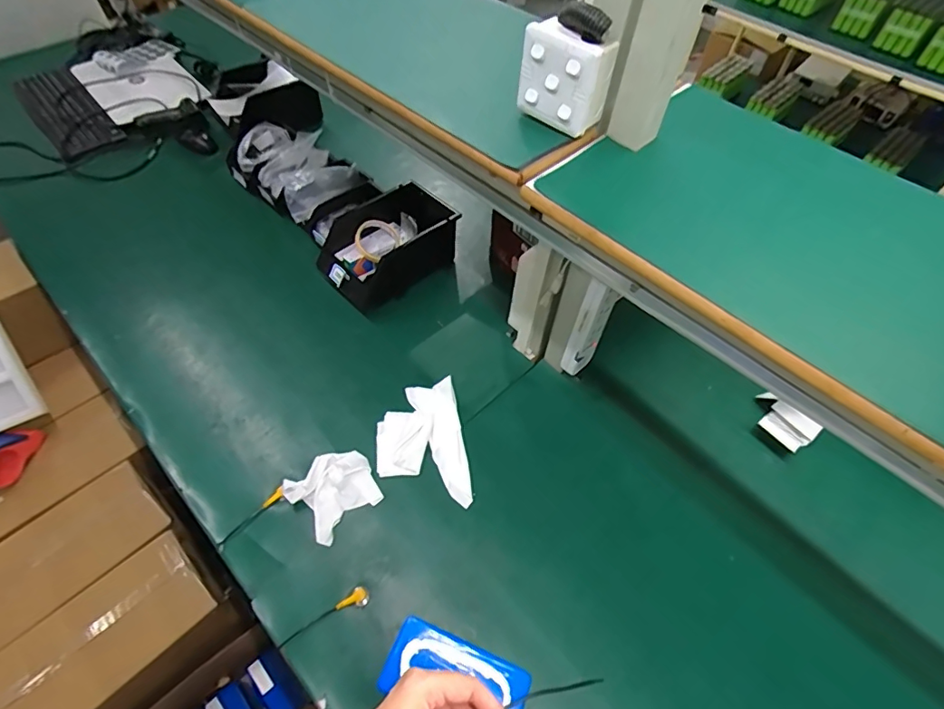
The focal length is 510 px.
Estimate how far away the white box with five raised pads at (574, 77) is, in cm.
52.1
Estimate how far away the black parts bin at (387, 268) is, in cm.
99.4
